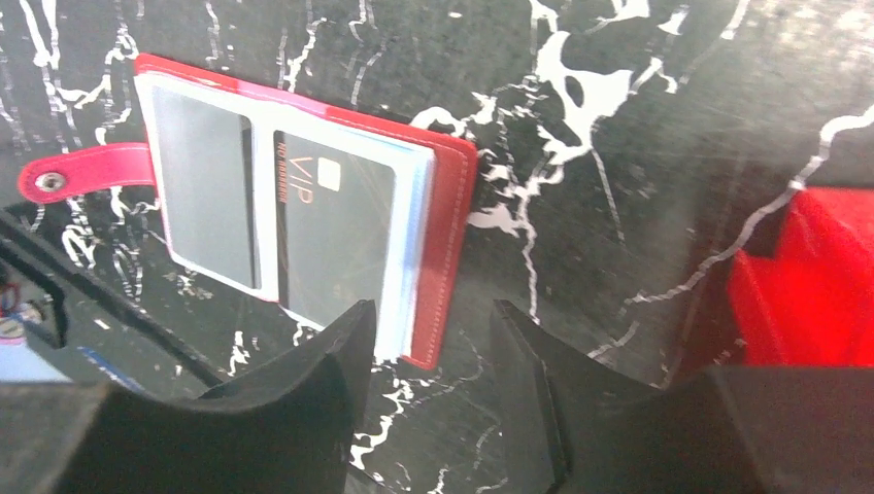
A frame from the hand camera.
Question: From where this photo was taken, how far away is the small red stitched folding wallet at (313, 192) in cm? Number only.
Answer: 17.9

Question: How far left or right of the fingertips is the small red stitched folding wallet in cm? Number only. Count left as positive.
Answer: +4.7

